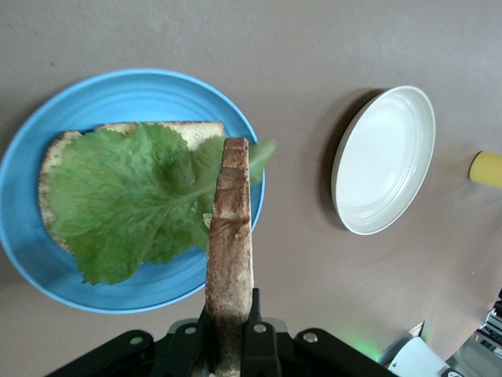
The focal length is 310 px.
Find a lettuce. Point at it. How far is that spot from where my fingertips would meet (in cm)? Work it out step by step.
Where the fingertips would meet: pixel (234, 306), depth: about 16.4 cm
Lettuce: pixel (129, 197), depth: about 22.2 cm
Ahead = object depth - fingertip depth = 22.2 - 16.4 = 5.8 cm
Right of the fingertips: about -8.0 cm
Down from the fingertips: about -5.8 cm
Straight-line distance = sqrt(ahead^2 + right^2 + down^2) = sqrt(5.8^2 + (-8.0)^2 + (-5.8)^2) = 11.5 cm
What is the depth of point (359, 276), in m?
0.505
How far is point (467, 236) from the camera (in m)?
0.736
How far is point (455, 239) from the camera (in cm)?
69.6
